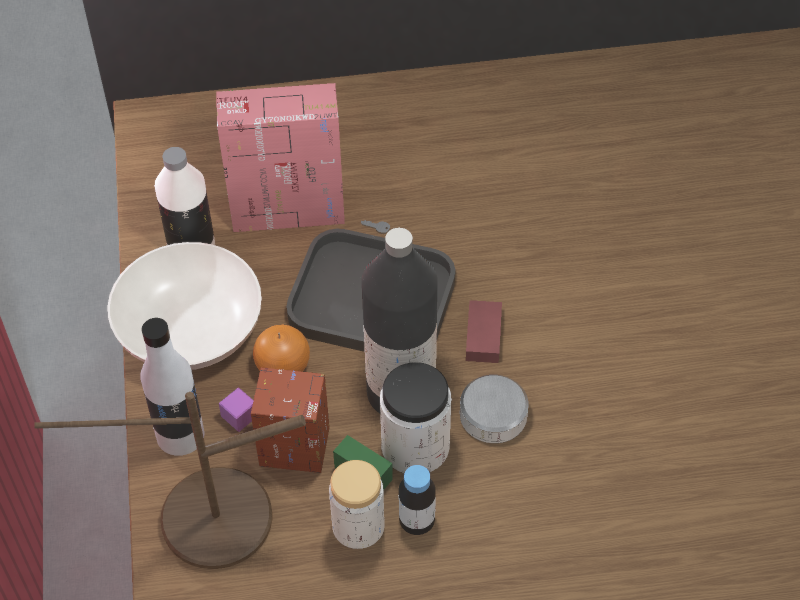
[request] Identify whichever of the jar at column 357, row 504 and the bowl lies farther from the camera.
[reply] The bowl is the more distant one.
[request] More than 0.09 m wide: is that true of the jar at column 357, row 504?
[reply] no
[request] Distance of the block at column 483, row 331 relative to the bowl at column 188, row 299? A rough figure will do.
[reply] Around 0.4 m, point to point.
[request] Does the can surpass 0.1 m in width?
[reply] no
